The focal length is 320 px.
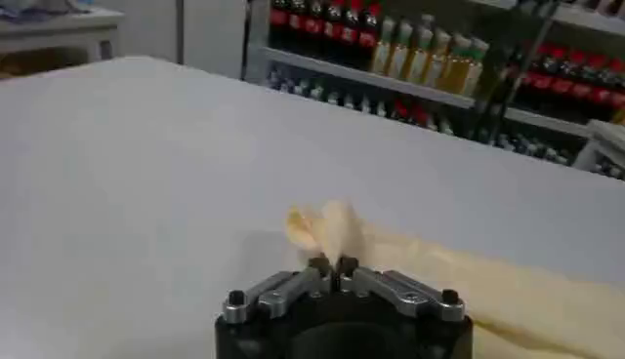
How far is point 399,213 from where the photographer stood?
1.150ft

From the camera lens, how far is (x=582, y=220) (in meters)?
0.427

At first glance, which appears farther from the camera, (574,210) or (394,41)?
(394,41)

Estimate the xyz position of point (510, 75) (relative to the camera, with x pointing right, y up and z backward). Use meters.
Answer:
(0.700, 0.385, -1.138)

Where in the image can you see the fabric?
[327,229]

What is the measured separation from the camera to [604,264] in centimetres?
34.8

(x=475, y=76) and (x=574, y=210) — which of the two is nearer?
(x=574, y=210)

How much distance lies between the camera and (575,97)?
1236mm

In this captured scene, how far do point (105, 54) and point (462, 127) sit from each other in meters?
1.330

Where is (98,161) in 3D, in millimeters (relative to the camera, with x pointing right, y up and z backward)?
(-214, 22, -318)

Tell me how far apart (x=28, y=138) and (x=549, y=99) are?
1.566m

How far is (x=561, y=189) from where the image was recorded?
50.2cm

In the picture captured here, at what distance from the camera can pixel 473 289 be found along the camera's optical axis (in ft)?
0.881

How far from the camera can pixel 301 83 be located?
145.8 centimetres

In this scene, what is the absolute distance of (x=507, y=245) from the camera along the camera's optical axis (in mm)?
341

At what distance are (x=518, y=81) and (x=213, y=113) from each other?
1138 millimetres

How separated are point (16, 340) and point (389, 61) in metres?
1.328

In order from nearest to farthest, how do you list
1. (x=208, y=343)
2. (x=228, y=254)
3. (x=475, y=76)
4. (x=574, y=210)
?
1. (x=208, y=343)
2. (x=228, y=254)
3. (x=574, y=210)
4. (x=475, y=76)
